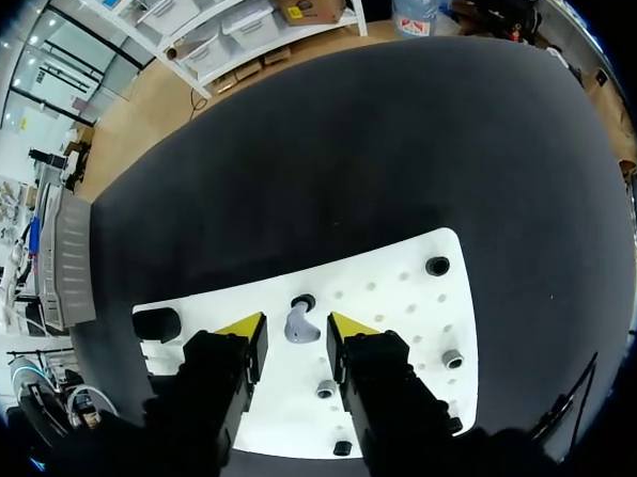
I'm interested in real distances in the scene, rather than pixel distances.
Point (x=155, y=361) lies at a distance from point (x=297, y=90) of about 293 mm.
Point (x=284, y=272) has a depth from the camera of 147 mm.
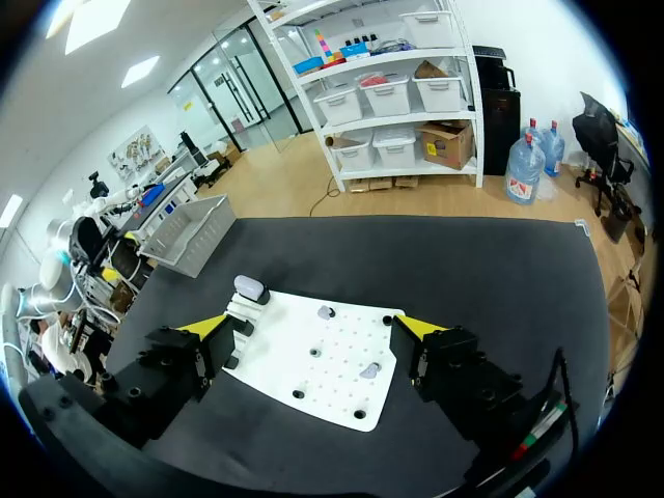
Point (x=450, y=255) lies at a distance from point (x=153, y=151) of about 4884 mm.
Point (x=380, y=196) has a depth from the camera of 1615 mm.
